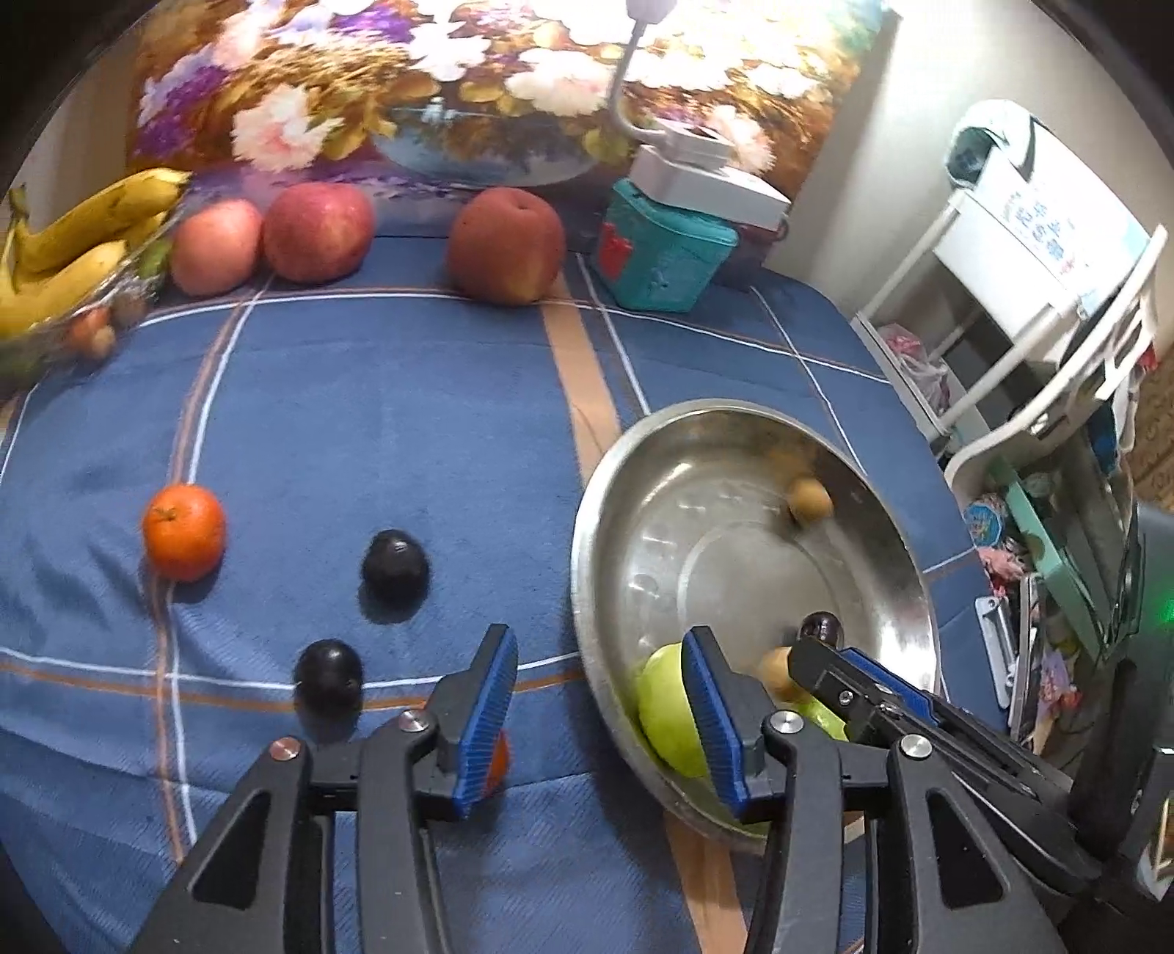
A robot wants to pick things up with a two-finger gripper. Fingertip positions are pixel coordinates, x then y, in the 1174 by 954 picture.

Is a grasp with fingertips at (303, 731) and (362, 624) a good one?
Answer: Yes

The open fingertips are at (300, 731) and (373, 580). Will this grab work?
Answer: No

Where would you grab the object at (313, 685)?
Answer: [[305, 733], [362, 622]]

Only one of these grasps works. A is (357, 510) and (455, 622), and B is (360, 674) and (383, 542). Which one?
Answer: A

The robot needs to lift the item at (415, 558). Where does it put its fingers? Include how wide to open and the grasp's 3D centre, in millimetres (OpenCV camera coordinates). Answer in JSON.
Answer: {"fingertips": [[336, 580], [457, 561]], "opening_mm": 50, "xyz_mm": [-77, 22, 164]}

